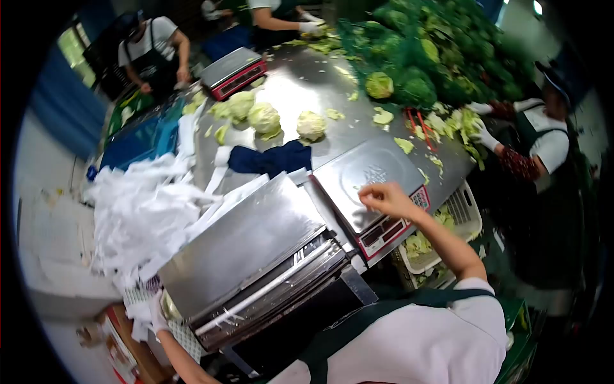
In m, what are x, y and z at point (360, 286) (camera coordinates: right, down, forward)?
(0.125, 0.241, 0.482)

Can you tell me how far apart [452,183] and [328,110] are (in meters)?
0.605

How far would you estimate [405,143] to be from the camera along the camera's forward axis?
712mm

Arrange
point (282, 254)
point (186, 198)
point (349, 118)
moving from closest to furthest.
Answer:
point (282, 254) < point (186, 198) < point (349, 118)

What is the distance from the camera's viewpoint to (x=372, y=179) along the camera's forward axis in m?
0.553

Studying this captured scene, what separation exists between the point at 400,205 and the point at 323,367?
31.7 cm

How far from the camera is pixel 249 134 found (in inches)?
29.06

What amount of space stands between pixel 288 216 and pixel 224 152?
37.8 centimetres

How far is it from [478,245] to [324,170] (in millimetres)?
1645

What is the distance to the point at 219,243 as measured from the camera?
45.2cm

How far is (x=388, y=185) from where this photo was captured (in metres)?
0.376

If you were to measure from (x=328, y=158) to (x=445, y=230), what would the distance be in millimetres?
476

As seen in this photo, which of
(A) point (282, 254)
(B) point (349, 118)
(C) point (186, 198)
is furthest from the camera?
(B) point (349, 118)

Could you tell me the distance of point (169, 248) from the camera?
0.489 metres

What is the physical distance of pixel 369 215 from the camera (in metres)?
0.525

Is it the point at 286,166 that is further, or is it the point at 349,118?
the point at 349,118

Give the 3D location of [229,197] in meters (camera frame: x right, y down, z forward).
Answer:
(-0.278, 0.004, 0.612)

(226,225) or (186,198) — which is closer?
(226,225)

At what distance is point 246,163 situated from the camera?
0.672m

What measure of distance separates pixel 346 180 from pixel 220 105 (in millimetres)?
665

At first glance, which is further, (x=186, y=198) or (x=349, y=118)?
(x=349, y=118)

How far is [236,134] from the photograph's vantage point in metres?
0.744

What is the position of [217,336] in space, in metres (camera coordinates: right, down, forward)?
(-0.262, 0.378, 0.384)
